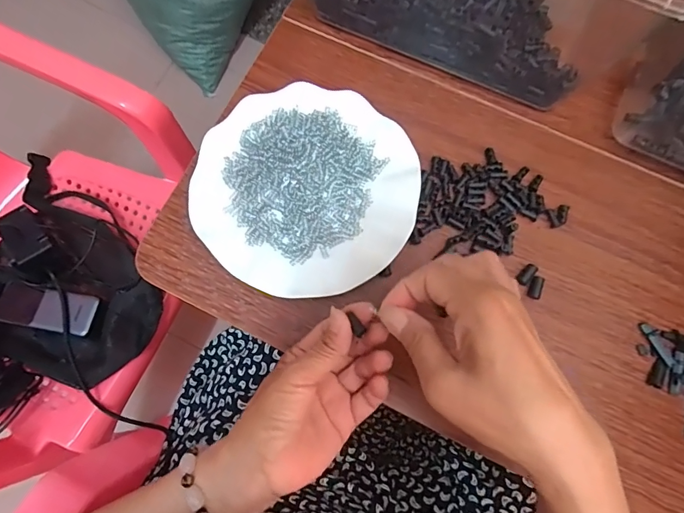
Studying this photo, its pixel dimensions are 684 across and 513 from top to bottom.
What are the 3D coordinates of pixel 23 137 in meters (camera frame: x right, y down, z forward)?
(-0.742, -0.277, 0.932)

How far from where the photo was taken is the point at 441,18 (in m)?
0.357

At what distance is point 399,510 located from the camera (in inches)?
17.21

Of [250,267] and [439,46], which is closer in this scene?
[250,267]

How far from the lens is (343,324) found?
0.944 ft

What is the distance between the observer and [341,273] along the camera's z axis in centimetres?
34.5

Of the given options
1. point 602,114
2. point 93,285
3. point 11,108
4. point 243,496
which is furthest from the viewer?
point 11,108

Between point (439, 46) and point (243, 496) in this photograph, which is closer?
point (243, 496)

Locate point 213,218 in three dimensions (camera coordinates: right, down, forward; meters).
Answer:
(-0.107, -0.031, 0.344)

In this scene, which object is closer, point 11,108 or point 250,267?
point 250,267

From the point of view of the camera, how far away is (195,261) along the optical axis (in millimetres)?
364

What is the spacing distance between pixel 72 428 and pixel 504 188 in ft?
1.863

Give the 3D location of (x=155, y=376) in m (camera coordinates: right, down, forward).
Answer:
(-0.378, 0.243, 0.830)

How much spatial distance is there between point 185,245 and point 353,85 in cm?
22.0

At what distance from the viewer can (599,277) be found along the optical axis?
0.375 metres

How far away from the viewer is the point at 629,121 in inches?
15.33

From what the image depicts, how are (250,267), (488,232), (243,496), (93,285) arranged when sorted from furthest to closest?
(93,285)
(488,232)
(250,267)
(243,496)

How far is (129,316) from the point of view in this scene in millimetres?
518

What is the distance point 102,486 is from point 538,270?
16.57 inches

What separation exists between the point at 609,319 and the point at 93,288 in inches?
24.73

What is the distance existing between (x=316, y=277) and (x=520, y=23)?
0.310 m

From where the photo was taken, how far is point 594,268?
1.237ft

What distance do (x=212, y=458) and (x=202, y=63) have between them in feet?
3.012
